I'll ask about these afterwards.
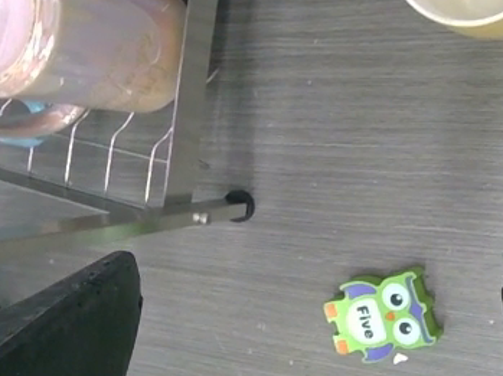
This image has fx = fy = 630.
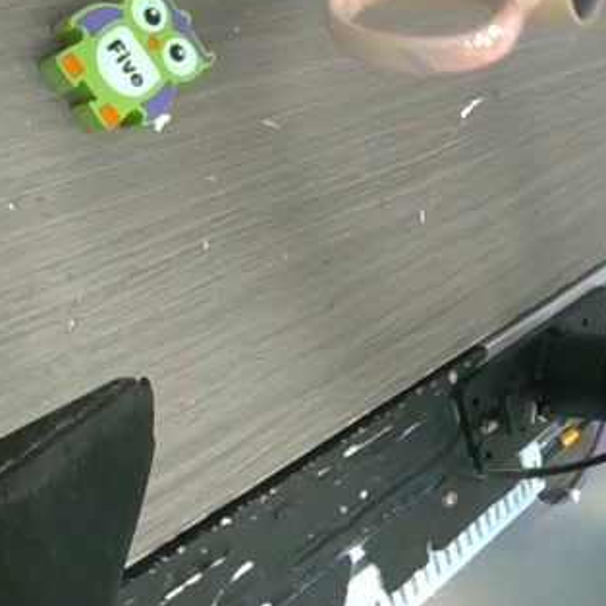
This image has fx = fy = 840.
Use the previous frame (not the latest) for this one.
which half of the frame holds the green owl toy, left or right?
right
